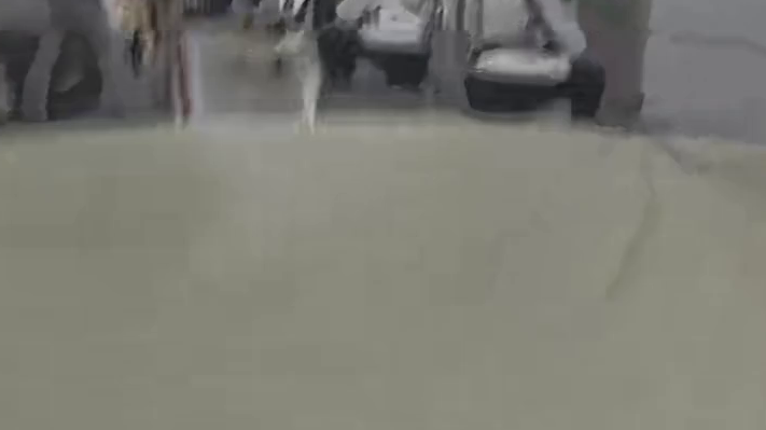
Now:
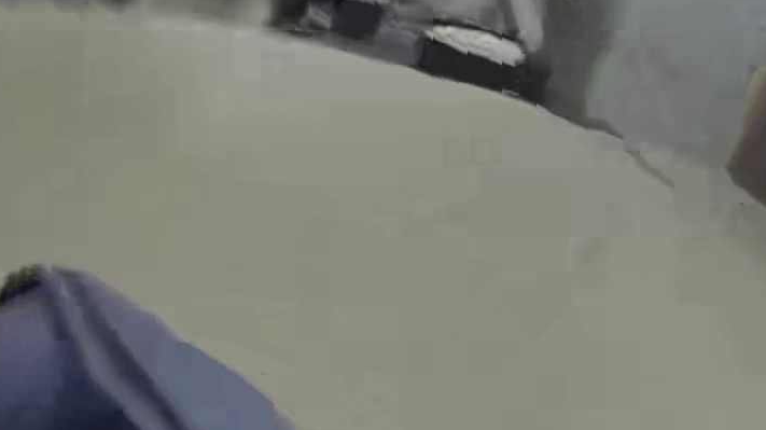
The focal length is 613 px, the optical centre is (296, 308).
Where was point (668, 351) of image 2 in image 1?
[700, 356]
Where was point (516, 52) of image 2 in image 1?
[562, 62]
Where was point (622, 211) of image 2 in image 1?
[657, 217]
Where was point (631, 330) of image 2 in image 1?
[660, 342]
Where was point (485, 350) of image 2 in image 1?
[505, 396]
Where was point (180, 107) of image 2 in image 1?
[221, 215]
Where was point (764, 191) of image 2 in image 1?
out of view
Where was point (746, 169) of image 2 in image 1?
out of view
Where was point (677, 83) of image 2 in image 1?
[724, 52]
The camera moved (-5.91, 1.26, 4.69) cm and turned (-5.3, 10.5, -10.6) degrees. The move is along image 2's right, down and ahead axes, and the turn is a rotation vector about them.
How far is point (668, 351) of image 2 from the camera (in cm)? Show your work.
In image 1: (700, 356)
Lens distortion: too large to triangulate
Estimated depth ~ 41.0 cm
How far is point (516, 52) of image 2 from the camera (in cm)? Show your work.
In image 1: (562, 62)
Lens distortion: too large to triangulate
Estimated depth ~ 275.5 cm
